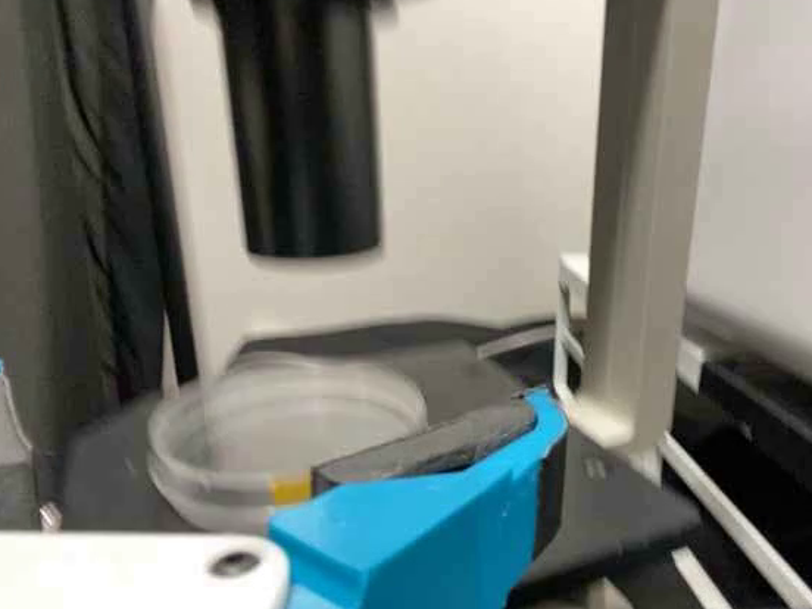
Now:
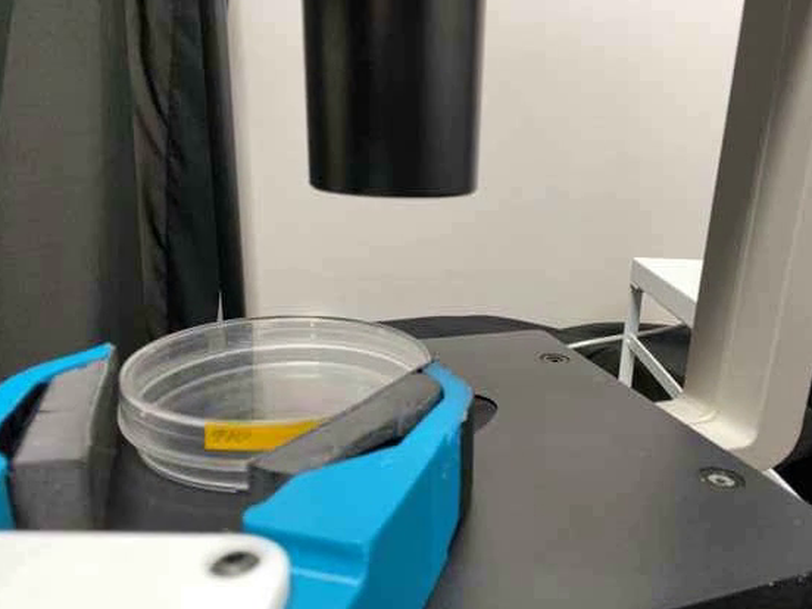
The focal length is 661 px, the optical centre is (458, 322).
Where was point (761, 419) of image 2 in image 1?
[636, 419]
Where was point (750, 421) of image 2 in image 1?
[629, 420]
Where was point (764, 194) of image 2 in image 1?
[625, 232]
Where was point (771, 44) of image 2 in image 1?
[622, 109]
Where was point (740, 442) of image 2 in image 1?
[622, 436]
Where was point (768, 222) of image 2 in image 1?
[630, 255]
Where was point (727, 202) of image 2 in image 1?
[599, 237]
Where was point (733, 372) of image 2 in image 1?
[614, 379]
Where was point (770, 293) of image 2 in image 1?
[636, 313]
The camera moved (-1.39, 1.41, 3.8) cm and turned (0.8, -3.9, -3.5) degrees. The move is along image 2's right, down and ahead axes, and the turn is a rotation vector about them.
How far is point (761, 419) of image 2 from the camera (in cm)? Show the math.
In image 1: (636, 419)
Lens distortion: small
Corrected for the turn = (636, 419) rotated by (-0.8, 3.9, 3.5) degrees = (679, 443)
Parallax in x = 679 - 761 = -82 px
Pixels from centre = 679 - 458 = 221 px
Depth = (focal length * move right - pixels from centre * move ahead) / parallax = (661 * (-1.39) - 221 * 3.8) / (-82) = (-918.79 - 839.8) / (-82) = -1758.59 / (-82) = 21.4 cm
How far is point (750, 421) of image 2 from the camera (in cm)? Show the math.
In image 1: (629, 420)
Lens distortion: small
Corrected for the turn = (629, 420) rotated by (-0.8, 3.9, 3.5) degrees = (672, 443)
Parallax in x = 672 - 750 = -78 px
Pixels from centre = 672 - 458 = 214 px
Depth = (focal length * move right - pixels from centre * move ahead) / parallax = (661 * (-1.39) - 214 * 3.8) / (-78) = (-918.79 - 813.2) / (-78) = -1731.99 / (-78) = 22.2 cm
